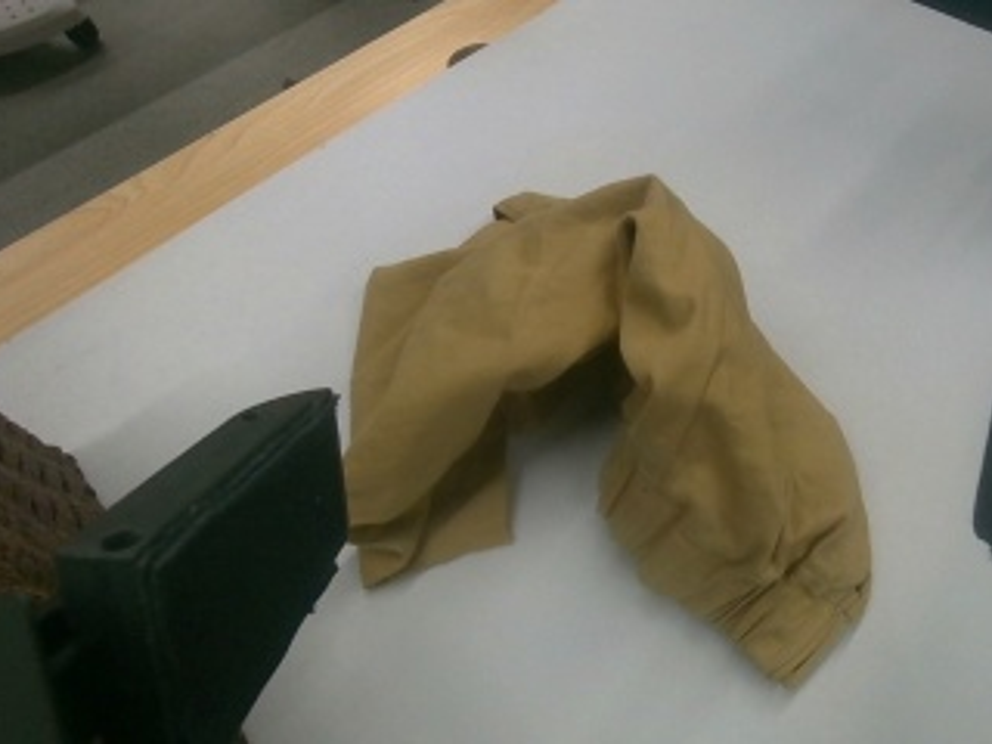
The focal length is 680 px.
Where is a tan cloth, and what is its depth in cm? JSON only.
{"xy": [581, 302], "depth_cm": 24.4}
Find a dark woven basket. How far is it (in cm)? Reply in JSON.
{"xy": [17, 503], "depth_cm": 22.6}
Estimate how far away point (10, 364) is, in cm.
33.9
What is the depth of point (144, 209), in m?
0.423
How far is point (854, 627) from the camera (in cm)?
26.9
